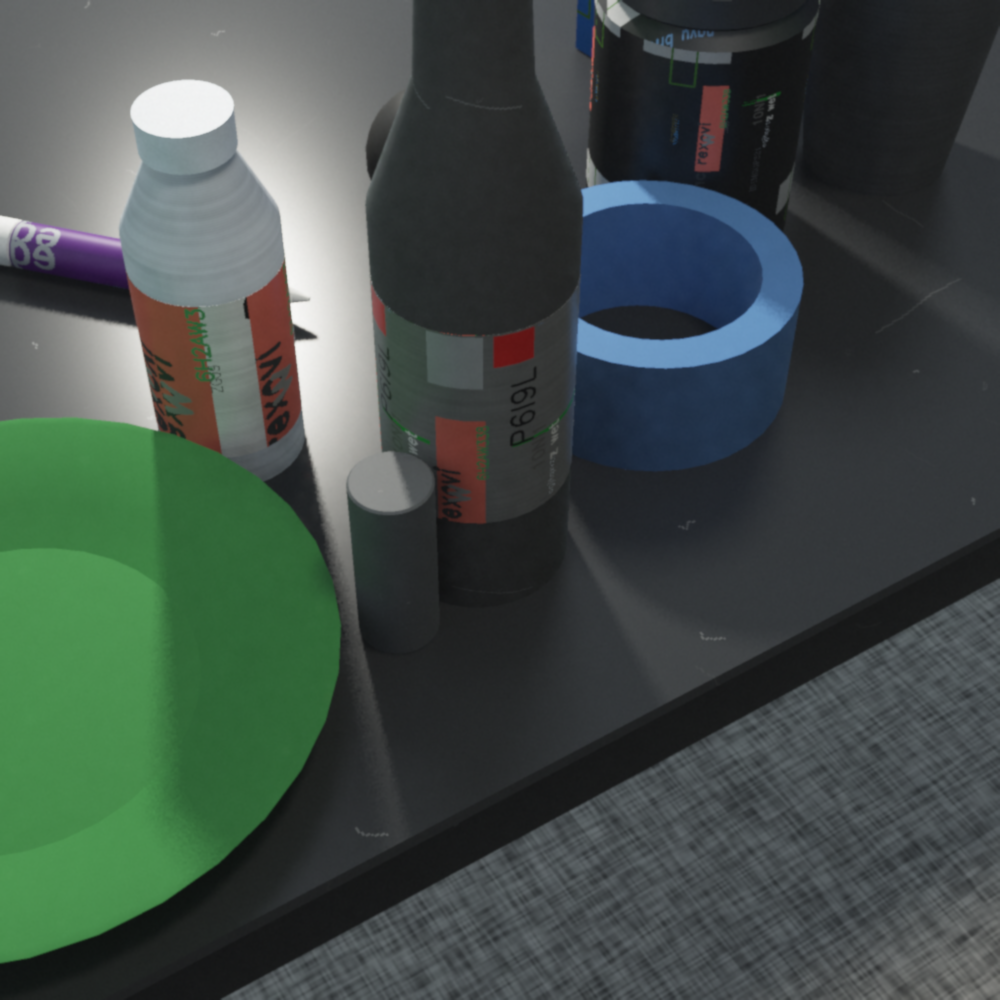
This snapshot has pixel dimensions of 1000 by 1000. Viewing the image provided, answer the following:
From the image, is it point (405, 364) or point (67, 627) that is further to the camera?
point (67, 627)

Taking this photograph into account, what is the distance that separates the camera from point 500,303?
0.45 meters

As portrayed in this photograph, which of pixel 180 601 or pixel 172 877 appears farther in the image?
pixel 180 601

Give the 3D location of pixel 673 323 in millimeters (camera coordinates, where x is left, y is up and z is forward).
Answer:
(-66, 67, 635)

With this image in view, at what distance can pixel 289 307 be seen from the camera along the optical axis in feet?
1.79

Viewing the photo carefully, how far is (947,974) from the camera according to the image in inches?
49.77

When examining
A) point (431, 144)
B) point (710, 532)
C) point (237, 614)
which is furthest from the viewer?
point (710, 532)

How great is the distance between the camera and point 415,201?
1.424 feet

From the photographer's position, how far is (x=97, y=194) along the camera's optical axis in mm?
690

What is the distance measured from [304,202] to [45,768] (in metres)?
0.29

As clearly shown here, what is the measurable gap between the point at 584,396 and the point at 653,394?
24 millimetres

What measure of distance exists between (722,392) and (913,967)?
0.84 metres

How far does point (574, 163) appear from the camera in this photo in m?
0.71

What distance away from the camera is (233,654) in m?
0.51

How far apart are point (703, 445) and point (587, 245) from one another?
0.09 m

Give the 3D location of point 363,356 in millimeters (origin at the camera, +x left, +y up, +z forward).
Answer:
(51, 53, 621)

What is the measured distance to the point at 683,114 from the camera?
59.5 cm
